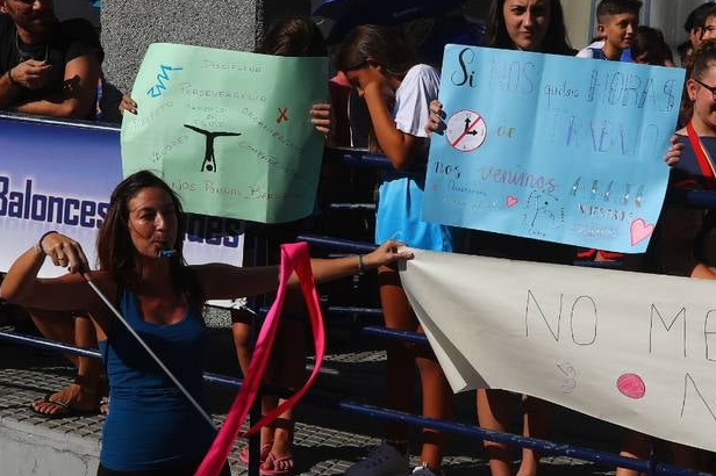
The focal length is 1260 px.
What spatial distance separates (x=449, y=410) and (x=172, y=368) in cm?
115

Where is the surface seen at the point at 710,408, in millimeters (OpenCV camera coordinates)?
(1080, 522, 3852)

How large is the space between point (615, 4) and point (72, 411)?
122 inches

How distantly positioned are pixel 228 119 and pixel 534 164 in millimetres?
1118

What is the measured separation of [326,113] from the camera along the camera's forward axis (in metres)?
4.51

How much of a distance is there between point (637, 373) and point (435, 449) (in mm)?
884

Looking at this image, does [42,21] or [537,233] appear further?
[42,21]

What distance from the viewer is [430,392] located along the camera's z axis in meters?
4.56

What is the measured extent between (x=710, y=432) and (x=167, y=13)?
14.2 feet

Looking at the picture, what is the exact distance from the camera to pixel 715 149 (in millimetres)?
4435

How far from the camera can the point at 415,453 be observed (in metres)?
5.13

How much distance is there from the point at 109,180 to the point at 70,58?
0.97 m

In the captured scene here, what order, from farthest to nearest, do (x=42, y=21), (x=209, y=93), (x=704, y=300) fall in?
1. (x=42, y=21)
2. (x=209, y=93)
3. (x=704, y=300)

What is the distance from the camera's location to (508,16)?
4.63 meters

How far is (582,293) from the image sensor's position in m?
4.02

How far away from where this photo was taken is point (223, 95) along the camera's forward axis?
4.55 metres

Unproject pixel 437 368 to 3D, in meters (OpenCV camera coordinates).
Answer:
(0.29, 0.47, 4.55)

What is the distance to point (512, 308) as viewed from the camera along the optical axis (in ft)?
13.5

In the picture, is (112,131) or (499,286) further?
(112,131)

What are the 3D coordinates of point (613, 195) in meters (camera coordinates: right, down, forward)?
(0.83, -0.14, 4.13)

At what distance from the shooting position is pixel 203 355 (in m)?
4.12

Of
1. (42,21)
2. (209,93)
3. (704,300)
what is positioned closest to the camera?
(704,300)

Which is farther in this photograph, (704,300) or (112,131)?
(112,131)
